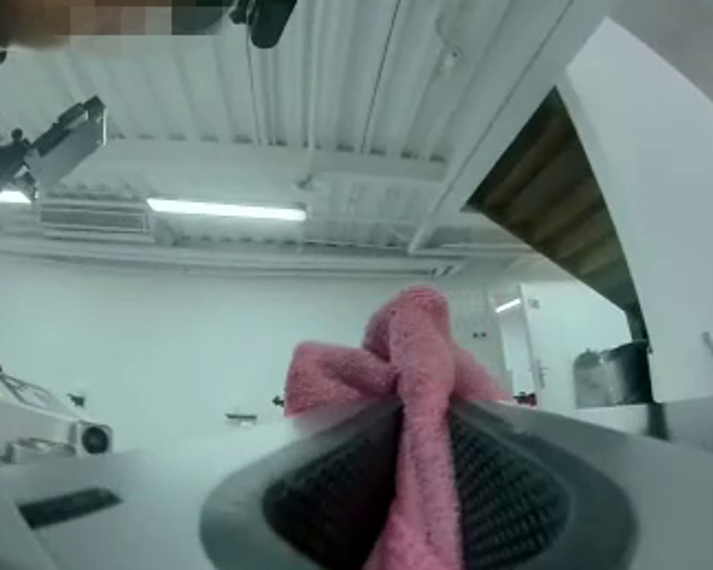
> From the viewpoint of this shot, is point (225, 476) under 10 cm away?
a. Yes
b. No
a
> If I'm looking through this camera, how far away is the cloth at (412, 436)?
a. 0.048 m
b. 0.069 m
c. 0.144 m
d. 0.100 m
d
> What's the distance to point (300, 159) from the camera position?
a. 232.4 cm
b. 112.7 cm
a
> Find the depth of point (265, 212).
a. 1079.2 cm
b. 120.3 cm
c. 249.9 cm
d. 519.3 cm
c
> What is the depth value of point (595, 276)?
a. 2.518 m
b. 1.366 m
a
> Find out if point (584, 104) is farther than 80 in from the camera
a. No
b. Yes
a
